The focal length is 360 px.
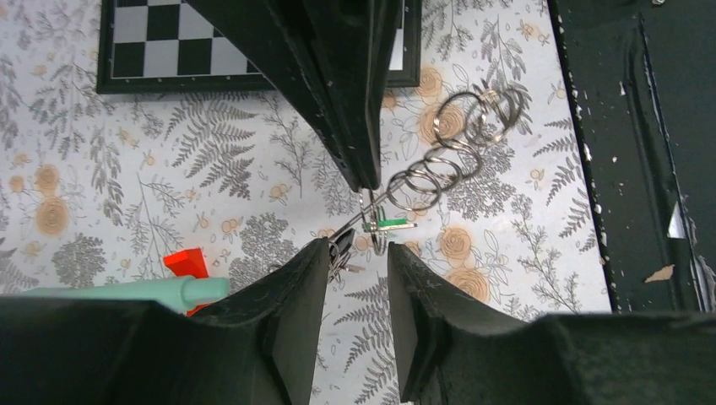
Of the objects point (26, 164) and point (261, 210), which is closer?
point (261, 210)

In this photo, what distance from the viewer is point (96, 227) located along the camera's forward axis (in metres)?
0.373

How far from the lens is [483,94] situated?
1.051ft

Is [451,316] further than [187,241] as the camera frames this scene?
No

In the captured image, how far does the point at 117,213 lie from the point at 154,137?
0.087m

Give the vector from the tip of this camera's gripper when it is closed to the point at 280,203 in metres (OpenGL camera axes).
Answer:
(-0.072, 0.021, -0.194)

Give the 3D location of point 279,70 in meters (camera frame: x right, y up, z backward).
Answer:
(-0.023, 0.039, -0.104)

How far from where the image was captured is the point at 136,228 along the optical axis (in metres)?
0.365

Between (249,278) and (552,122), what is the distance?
1.006 ft

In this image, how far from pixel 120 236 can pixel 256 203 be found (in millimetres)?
151

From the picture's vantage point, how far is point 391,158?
1.081ft

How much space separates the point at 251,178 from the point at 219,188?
0.113ft

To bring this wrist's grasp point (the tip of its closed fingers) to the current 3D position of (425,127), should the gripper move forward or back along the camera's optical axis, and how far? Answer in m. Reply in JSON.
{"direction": "forward", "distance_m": 0.177}

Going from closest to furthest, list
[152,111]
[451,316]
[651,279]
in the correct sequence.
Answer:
[451,316], [651,279], [152,111]

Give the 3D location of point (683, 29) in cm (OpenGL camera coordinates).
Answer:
(26.5, 14.5, -29.4)

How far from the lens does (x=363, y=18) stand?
0.295ft

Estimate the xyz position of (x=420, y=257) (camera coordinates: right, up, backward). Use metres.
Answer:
(0.054, -0.046, -0.321)

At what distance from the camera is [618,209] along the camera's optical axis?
298mm

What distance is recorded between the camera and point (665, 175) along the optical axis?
0.293 meters

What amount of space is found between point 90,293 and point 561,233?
42.9 cm

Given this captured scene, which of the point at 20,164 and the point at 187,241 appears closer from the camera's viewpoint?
the point at 187,241

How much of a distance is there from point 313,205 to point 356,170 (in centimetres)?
20.4

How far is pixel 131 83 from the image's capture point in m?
0.352

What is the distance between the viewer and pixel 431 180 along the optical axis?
12.68 inches

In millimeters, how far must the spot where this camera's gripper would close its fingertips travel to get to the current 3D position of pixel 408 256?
31

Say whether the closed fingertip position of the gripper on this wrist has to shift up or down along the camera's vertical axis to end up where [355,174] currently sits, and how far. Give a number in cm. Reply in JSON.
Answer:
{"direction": "up", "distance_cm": 3.1}

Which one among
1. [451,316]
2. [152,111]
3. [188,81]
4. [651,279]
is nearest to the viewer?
[451,316]
